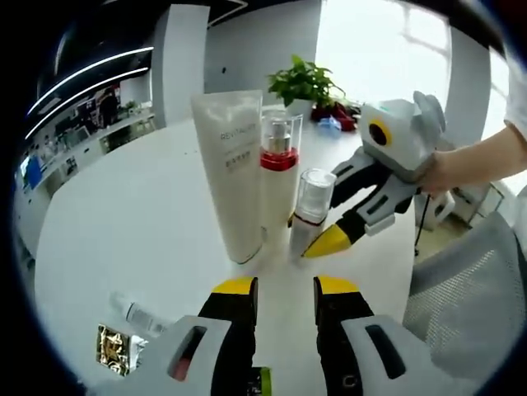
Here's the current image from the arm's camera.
- Which side of the white tube at (227,119) needs a block so the small tube at (317,181) can't slide sideways into it, right or left, from the camera's view?
- Right
- If the photo is cropped starting at the lower edge, would the white tube at (227,119) be removed before the small tube at (317,181)?
- No
- Scanning upward from the bottom edge of the image, which of the white tube at (227,119) or the small tube at (317,181) do you hit last?
- The white tube
- If I tell someone to run a cable straight from the camera to one object, which needs less cable, the plant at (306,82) or the white tube at (227,119)?
- The white tube
